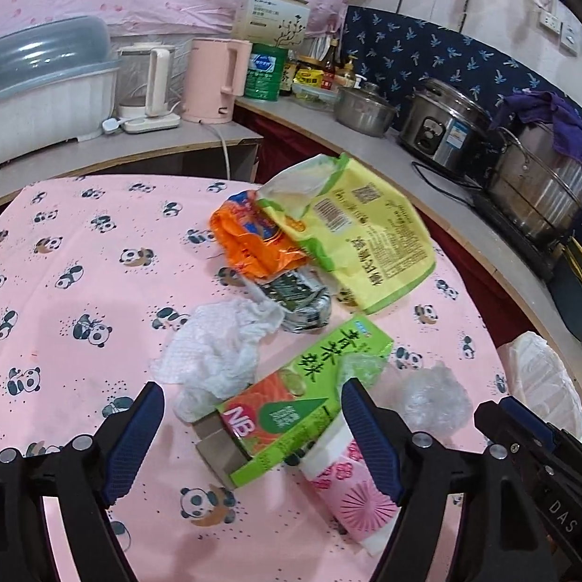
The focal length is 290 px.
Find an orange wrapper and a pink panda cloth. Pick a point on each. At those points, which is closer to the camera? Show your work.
Orange wrapper: pixel (259, 249), depth ≈ 23.7 cm
Pink panda cloth: pixel (42, 340), depth ≈ 19.5 cm
Depths: 19.5 < 23.7
Answer: pink panda cloth
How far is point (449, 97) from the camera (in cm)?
48.3
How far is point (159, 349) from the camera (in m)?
0.213
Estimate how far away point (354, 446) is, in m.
0.151
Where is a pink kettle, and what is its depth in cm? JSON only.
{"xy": [217, 64], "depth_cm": 51.4}
